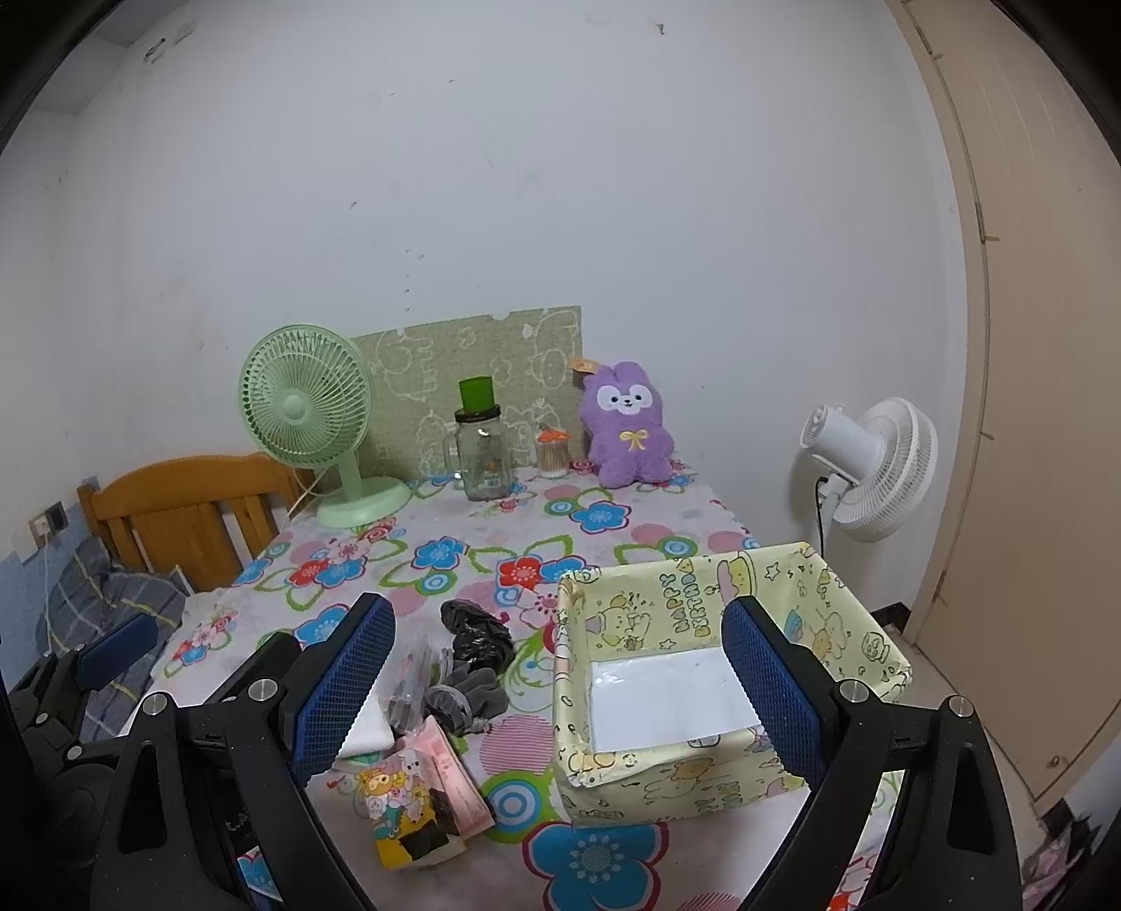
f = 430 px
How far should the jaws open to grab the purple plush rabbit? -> 12.0 centimetres.
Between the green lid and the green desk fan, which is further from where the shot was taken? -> The green lid.
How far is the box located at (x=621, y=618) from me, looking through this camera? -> 30.8 centimetres.
